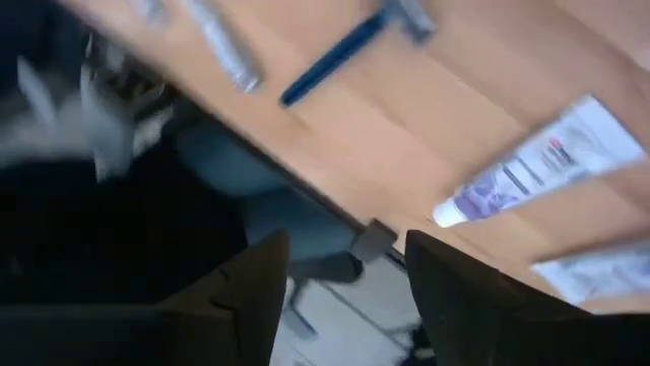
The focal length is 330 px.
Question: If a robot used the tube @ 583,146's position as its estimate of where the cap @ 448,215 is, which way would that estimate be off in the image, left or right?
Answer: right

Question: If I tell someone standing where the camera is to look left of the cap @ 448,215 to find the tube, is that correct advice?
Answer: no

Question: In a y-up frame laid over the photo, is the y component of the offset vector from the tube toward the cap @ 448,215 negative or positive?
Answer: negative

